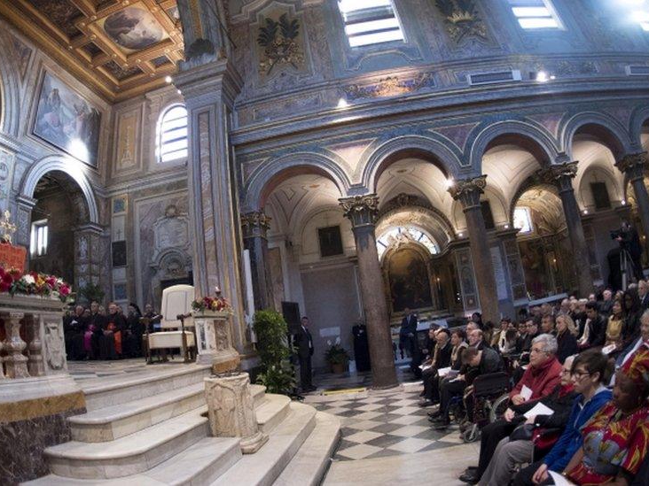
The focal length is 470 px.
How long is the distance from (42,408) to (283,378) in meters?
5.56

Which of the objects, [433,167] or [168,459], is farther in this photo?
[433,167]

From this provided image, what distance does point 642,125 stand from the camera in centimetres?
1209

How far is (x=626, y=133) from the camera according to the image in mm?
11727

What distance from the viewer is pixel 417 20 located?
12013 mm

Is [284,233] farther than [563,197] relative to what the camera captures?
Yes

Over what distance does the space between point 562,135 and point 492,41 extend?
117 inches

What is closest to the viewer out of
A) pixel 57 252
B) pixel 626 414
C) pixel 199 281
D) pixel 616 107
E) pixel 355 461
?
pixel 626 414

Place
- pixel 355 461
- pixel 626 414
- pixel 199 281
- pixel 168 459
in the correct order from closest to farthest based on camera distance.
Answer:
pixel 626 414 < pixel 168 459 < pixel 355 461 < pixel 199 281

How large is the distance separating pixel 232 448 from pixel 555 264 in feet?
53.7

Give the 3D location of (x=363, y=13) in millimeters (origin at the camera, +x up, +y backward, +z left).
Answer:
(6069, -12364, -1032)

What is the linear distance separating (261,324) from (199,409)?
4.70m

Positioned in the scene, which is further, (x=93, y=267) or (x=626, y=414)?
(x=93, y=267)

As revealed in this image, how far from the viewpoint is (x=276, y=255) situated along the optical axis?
14936mm

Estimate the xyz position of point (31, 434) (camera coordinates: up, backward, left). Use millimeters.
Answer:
(-1355, -3252, 2075)

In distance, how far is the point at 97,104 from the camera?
1463 cm

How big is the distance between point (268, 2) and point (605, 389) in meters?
12.5

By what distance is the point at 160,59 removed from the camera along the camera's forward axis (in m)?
14.4

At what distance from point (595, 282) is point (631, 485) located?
15.9 meters

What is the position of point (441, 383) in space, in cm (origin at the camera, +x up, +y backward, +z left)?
(-188, -626, -155)

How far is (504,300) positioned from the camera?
1526 centimetres

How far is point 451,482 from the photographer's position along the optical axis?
3810 millimetres

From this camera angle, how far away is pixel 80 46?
1323 cm
